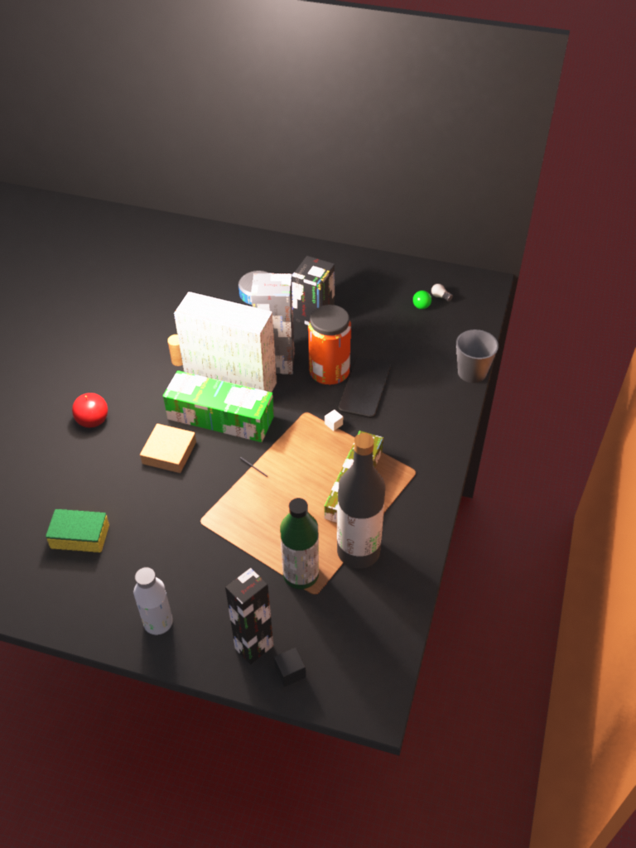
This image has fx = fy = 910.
direct distance the box seen at (219, 406)–pixel (473, 365) (m)	0.51
the box seen at (219, 406) camera range (m)	1.73
pixel (238, 579) vs the jar seen at (330, 344) closest	pixel (238, 579)
the cylinder seen at (175, 350) observed depth (m)	1.86
more distant: the bulb seen at (440, 292) or pixel (575, 60)	pixel (575, 60)
depth to pixel (473, 365) (m)	1.81
